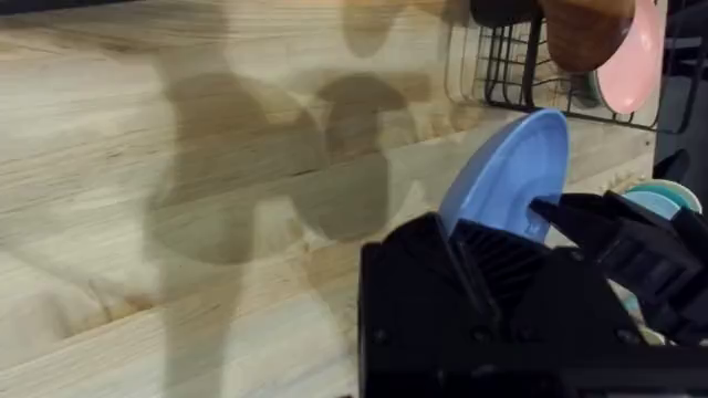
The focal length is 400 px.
Report the depth difference of the point at (x=262, y=165) with respect to the point at (x=44, y=192). Use inches. Answer in JSON.
Answer:
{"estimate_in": 3.3}
I need to know which of the point at (x=248, y=202) and the point at (x=554, y=240) is farther from the camera. Answer in JSON.
Answer:
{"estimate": "point at (x=554, y=240)"}
depth from camera for the point at (x=526, y=195)
Use inches. Answer in JSON.
Answer:
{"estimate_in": 10.2}
Is the point at (x=211, y=343) more remote from the camera than the point at (x=508, y=201)? Answer in JSON.
Answer:
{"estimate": true}
Estimate how far the point at (x=526, y=195) lies from the point at (x=211, y=343) in the physical scene. Use inches. Answer in JSON.
Answer:
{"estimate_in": 13.4}
Kindly provide the distance between the point at (x=262, y=165) and the point at (x=248, y=202). Use inches. Answer in JSON.
Answer:
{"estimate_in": 1.6}
In three-dimensional space, how far apart are the point at (x=508, y=201) and the point at (x=554, y=240) in inches? Answer in JSON.
Answer:
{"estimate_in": 20.1}
